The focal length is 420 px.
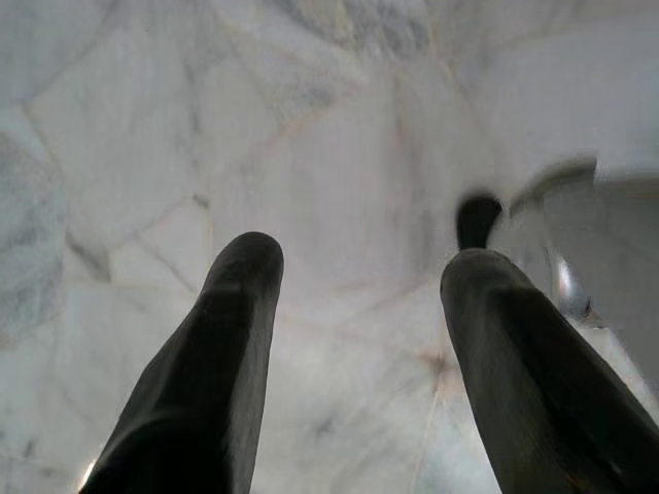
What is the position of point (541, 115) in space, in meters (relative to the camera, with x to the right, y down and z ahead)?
(0.299, -0.187, 0.596)

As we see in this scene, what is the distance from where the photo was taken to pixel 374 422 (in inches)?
26.98

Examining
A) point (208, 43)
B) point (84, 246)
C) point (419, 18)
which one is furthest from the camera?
point (84, 246)

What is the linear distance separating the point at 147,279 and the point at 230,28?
0.444 metres

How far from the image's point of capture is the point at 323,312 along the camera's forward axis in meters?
0.682

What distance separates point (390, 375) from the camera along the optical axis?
2.199 ft

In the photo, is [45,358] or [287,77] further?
[45,358]

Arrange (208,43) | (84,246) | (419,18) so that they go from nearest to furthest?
1. (419,18)
2. (208,43)
3. (84,246)

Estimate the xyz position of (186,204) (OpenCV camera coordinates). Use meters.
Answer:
(-0.244, -0.071, 0.707)

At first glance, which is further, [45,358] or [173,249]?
[45,358]

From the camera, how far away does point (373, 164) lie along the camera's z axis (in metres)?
0.644

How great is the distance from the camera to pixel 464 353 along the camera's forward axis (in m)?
0.091

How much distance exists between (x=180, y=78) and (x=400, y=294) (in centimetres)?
50.1

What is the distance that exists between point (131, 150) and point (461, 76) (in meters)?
0.550

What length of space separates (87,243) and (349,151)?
0.496m

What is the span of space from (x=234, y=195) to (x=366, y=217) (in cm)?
21.9

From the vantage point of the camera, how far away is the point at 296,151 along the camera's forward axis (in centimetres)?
66.4

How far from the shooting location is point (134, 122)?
71.2 centimetres

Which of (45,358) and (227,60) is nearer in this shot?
(227,60)

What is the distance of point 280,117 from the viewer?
663 millimetres

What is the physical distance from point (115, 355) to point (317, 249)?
17.13 inches

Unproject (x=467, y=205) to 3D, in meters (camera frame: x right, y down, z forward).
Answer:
(0.204, -0.061, 0.625)

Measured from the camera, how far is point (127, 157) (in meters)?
0.720
